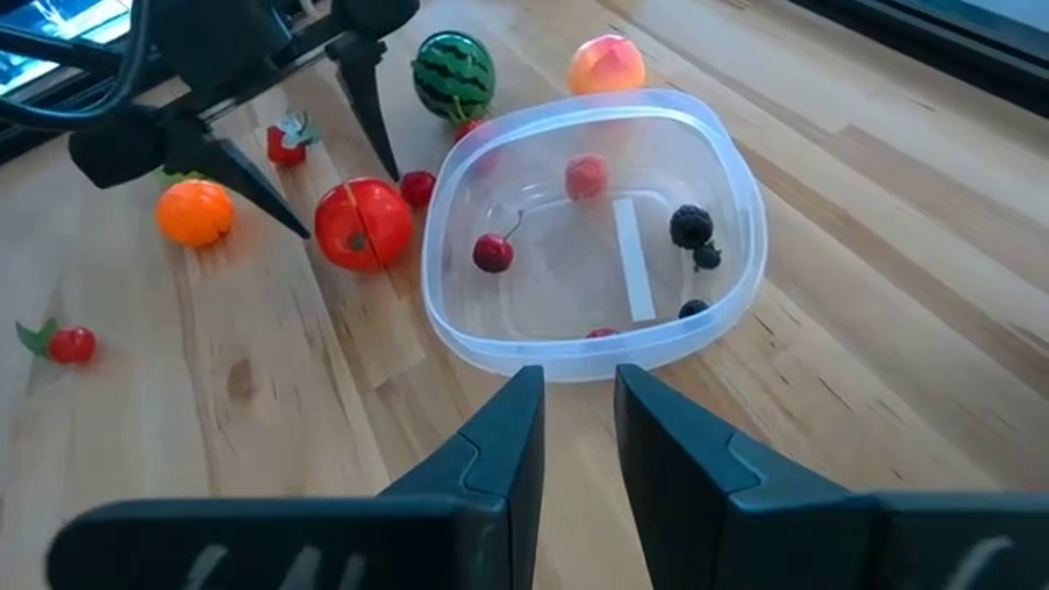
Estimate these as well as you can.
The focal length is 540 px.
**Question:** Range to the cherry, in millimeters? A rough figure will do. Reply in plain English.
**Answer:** Depth: 320 mm.

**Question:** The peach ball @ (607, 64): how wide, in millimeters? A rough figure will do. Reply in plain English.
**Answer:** Just about 51 mm.

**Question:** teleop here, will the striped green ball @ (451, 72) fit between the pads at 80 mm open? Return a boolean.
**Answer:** true

